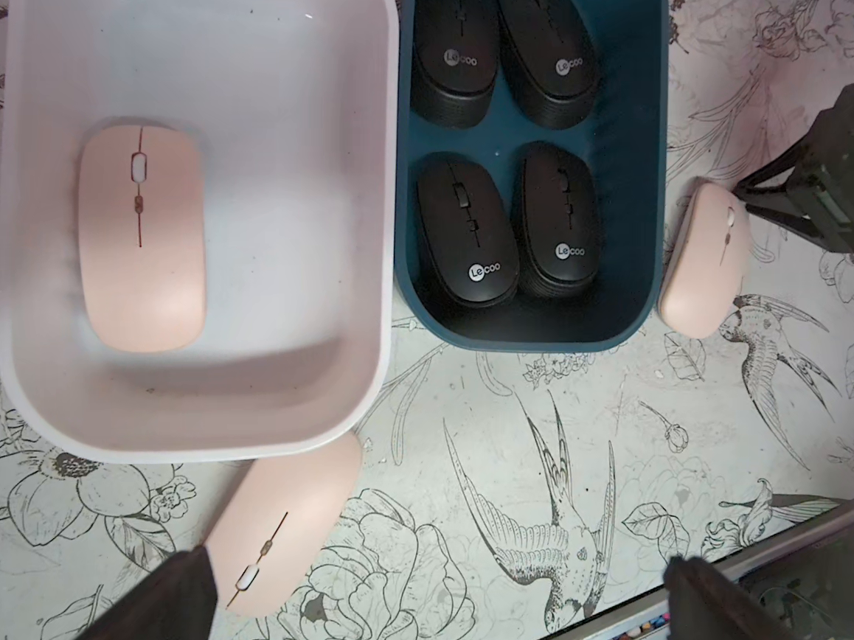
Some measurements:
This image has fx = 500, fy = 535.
In the wrist camera, up or down from the end effector centerline, how far is the black mouse seen at (x=546, y=48)?
1. up: 81 millimeters
2. down: 81 millimeters
-> 1
So is the pale-pink plastic mouse seen at (x=275, y=524) left of the fingers, or right of them?
1. right
2. left
-> 2
What side-to-side motion aligns the claw with the black mouse seen at (x=546, y=48)?
1. right: 66 millimeters
2. left: 66 millimeters
-> 1
how far ahead of the gripper tips is the pale-pink plastic mouse seen at (x=275, y=524) along its axis
1. 128 millimeters
2. 76 millimeters
3. 45 millimeters
-> 1
Would the hand remain short of the black mouse seen at (x=546, y=48) following a 700 millimeters forward move along its axis?
1. Yes
2. No
-> 2
